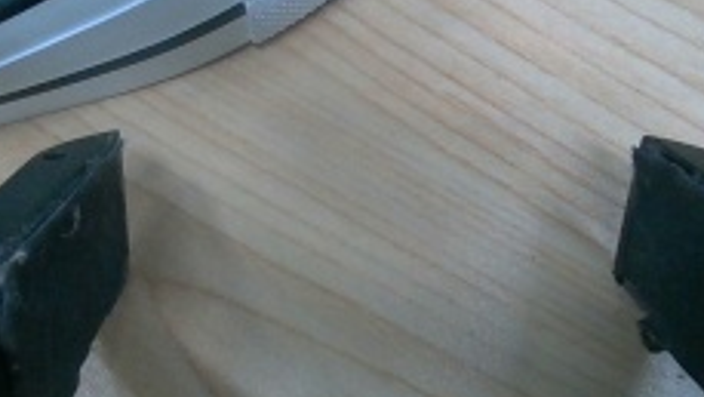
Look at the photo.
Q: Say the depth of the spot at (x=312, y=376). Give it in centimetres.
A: Its depth is about 9.9 cm.
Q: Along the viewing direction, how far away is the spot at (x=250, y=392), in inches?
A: Depth: 3.8 in.
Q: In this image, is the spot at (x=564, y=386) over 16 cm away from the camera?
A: no
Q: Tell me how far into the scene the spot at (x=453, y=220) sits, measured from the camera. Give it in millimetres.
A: Depth: 110 mm.
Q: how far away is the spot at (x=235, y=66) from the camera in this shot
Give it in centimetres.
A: I'd estimate 11.9 cm.
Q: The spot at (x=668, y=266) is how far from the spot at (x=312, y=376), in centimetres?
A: Best guess: 5.0 cm.
